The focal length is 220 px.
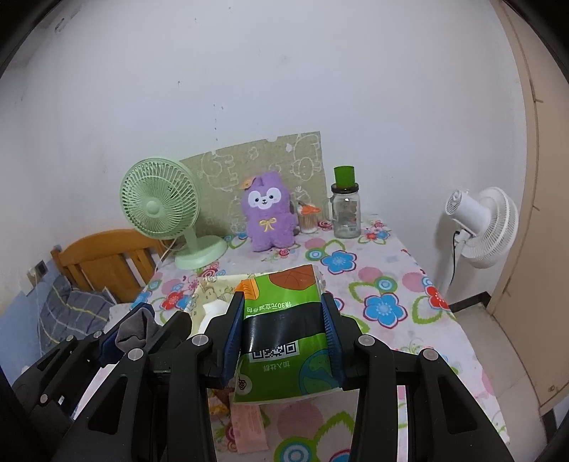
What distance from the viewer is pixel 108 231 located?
27.75 inches

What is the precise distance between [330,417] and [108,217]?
0.966 meters

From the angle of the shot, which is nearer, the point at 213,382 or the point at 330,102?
the point at 213,382

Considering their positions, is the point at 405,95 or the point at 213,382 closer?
the point at 213,382

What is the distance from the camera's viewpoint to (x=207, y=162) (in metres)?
0.614

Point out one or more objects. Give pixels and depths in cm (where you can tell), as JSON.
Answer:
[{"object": "white wall", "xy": [284, 71], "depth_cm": 47.8}, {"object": "white floor fan", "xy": [479, 227]}, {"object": "floral-clothed table", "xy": [391, 284], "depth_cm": 39.2}, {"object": "beige door", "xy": [533, 213]}, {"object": "green tissue pack", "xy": [284, 327], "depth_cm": 9.6}]

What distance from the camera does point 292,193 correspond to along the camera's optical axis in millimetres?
664

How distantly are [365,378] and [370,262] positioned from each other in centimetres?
43.8

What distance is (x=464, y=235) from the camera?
1.774 ft

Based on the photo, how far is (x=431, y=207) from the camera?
2.186ft

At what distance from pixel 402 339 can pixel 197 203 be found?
0.499 meters

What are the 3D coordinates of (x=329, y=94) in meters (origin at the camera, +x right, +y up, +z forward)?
(0.135, 0.425, 0.511)

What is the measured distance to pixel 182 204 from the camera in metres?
0.458

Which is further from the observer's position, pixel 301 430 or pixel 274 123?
pixel 274 123

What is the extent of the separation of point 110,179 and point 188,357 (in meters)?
0.875

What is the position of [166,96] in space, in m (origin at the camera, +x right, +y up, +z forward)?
(-0.360, 0.456, 0.497)

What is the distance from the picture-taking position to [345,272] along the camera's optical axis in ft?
1.487

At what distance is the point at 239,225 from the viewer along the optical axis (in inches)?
28.21
